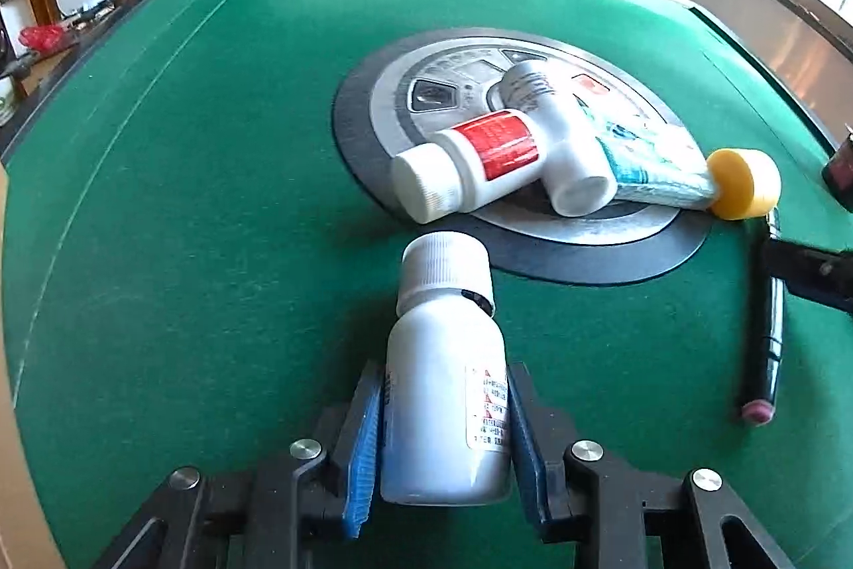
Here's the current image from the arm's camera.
<question>In a 1x2 grid whose cells are indexed by increasing x, which cell contains the round disc, column 1 or column 0?
[a] column 1
[b] column 0</question>
<answer>[a]</answer>
<question>Imagine looking back at the camera from the far side of the scene. Would the white bottle seen at (445, 382) be on your left or right compared to the blue tube?
[a] right
[b] left</question>
<answer>[a]</answer>
<question>If a depth map placed the round disc at the distance where the white bottle seen at (445, 382) really is, would the mapped distance for the round disc be too high or too low?
[a] too low
[b] too high</question>
<answer>[a]</answer>
<question>After swapping the positions of the blue tube and the white bottle seen at (445, 382) in an editor, which side of the blue tube is the white bottle seen at (445, 382) on, left or right?
[a] left
[b] right</question>
<answer>[b]</answer>
<question>Where should a text box go to avoid covering the round disc, left or right?
[a] right
[b] left</question>
<answer>[b]</answer>
<question>Suppose a laser rangefinder on the camera measures both. Which reflection returns later, the blue tube or the white bottle seen at (445, 382)?
[a] the white bottle
[b] the blue tube</question>
<answer>[b]</answer>
